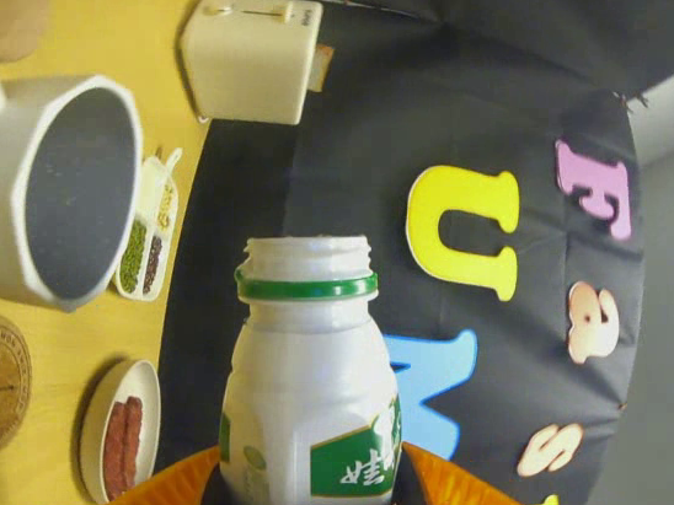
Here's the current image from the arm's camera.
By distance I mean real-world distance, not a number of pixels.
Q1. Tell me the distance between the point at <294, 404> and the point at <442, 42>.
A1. 44.0 in.

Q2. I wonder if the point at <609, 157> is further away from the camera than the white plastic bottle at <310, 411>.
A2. Yes.

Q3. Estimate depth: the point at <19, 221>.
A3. 3.5 in.

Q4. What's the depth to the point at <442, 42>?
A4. 36.1 in.

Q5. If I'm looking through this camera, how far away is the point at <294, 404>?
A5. 3.4 in.

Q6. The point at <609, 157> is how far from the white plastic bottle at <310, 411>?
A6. 50.0 in.

